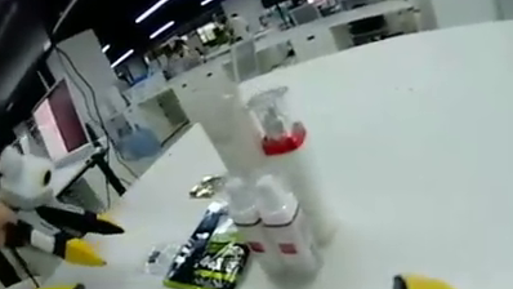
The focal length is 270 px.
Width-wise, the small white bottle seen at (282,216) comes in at 3.5 cm.
